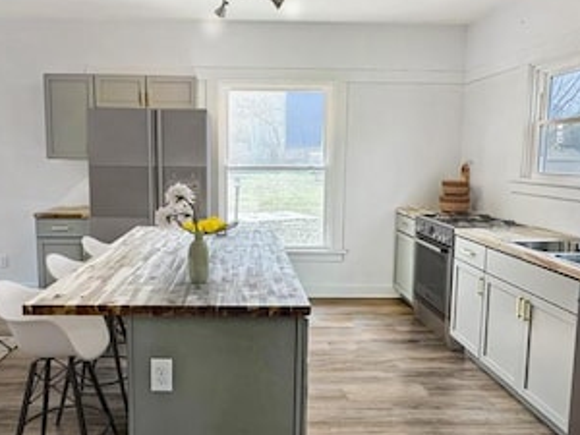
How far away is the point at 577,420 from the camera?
8.05ft

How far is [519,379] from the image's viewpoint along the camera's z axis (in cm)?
305

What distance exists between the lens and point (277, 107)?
5099mm

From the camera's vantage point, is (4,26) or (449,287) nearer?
(449,287)

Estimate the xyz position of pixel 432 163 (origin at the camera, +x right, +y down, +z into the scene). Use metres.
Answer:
(1.40, -0.55, 5.29)

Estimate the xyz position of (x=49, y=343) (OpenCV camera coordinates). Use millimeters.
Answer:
(-1009, 522, 2063)

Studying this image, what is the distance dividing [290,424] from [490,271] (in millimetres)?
1994

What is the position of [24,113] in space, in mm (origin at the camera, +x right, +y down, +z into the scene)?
(-2623, -1026, 4843)

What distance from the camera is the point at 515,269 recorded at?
10.1 feet

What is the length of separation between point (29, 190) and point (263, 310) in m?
4.10

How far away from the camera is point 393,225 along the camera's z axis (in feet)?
17.5

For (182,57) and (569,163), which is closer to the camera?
(569,163)

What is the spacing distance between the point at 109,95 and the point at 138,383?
3.51 meters

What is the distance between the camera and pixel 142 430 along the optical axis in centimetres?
183

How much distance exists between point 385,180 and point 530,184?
58.4 inches

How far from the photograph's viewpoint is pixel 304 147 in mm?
5174

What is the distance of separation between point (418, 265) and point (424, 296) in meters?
0.29

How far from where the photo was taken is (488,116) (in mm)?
4787

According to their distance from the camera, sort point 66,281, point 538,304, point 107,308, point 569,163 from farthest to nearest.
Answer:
1. point 569,163
2. point 538,304
3. point 66,281
4. point 107,308

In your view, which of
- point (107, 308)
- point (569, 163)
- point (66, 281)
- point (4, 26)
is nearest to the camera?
point (107, 308)

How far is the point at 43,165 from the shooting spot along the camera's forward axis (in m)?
4.92

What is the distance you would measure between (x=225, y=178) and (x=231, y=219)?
16.2 inches

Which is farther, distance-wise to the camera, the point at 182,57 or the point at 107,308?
the point at 182,57
